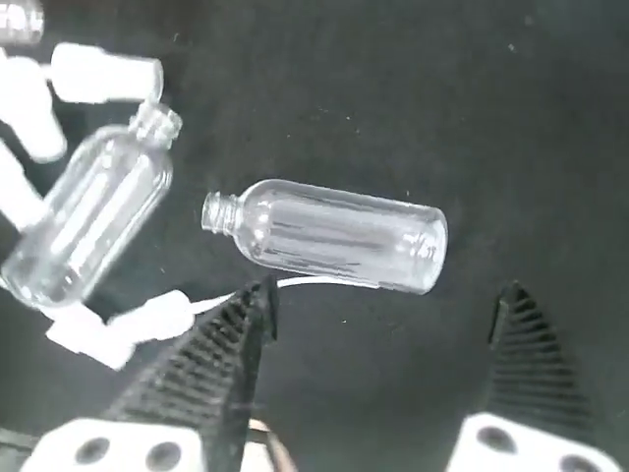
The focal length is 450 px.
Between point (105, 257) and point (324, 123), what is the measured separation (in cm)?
12.8

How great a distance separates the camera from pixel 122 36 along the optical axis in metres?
0.204

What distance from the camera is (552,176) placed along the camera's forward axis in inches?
8.80

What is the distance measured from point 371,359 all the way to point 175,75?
18.4 cm

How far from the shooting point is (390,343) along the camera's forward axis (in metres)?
0.255

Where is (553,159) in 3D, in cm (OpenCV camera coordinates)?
(12.1, -3.5, 22.1)

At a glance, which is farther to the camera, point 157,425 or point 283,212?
point 283,212

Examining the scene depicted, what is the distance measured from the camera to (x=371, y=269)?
0.212 m

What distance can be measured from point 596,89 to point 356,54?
0.115 m

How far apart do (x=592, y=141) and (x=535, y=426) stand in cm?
18.8

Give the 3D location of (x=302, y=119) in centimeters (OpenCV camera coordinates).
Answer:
(-0.3, -5.3, 21.5)

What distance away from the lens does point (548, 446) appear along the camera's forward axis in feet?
0.235

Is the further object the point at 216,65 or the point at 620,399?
the point at 620,399

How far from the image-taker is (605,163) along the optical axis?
221 mm

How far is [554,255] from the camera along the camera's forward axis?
0.778ft

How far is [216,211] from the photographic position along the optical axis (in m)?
0.203

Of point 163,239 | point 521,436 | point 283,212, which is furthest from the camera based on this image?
point 163,239

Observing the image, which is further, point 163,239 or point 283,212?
point 163,239

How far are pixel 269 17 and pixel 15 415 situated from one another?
27.6 centimetres

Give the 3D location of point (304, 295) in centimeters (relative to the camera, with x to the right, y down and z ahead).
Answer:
(-0.3, 3.6, 24.5)

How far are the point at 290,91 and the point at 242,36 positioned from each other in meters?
0.032

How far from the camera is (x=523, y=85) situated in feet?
0.688

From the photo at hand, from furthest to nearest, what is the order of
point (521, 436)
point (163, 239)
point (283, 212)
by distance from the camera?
point (163, 239)
point (283, 212)
point (521, 436)
